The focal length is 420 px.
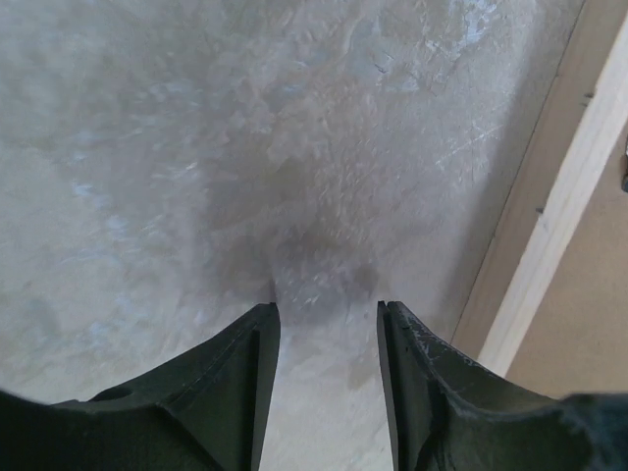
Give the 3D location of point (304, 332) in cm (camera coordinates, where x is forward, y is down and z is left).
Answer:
(16.5, 3.8, 0.3)

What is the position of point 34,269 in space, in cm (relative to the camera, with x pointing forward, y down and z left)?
(14.6, 1.1, 9.1)

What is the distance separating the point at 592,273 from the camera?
0.158 meters

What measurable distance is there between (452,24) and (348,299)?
99 mm

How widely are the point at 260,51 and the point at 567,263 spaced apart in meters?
0.134

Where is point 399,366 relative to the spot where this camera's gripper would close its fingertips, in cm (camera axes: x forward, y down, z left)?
(-3.2, 1.0, -1.8)

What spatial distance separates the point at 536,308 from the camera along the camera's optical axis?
0.152 meters

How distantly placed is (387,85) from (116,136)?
0.081 meters

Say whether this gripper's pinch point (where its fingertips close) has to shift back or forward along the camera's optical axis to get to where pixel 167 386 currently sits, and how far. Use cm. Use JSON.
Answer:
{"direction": "back", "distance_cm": 6.9}

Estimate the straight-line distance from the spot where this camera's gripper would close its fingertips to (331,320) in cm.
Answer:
1.6

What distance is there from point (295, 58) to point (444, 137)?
0.053 metres

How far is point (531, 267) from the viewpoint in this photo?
0.474 ft

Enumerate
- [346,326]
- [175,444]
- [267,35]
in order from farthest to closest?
[346,326], [267,35], [175,444]

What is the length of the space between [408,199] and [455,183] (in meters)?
0.017

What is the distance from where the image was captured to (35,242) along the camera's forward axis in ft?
0.465

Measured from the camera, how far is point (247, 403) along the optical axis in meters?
0.106

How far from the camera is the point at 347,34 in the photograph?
0.119 metres

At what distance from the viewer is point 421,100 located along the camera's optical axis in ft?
0.421

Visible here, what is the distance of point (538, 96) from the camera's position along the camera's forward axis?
0.424 ft

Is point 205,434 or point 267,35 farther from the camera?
point 267,35

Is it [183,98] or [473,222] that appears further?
[473,222]

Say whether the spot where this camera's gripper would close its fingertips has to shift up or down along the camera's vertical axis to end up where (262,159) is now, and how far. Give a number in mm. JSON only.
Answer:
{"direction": "up", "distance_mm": 50}

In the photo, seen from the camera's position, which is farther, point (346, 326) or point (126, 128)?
point (346, 326)

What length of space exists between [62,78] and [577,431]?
0.139m

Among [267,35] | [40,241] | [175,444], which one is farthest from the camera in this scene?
[40,241]

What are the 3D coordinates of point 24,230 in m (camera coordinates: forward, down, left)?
(0.140, -0.002, 0.090)

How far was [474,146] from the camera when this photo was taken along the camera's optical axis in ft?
0.445
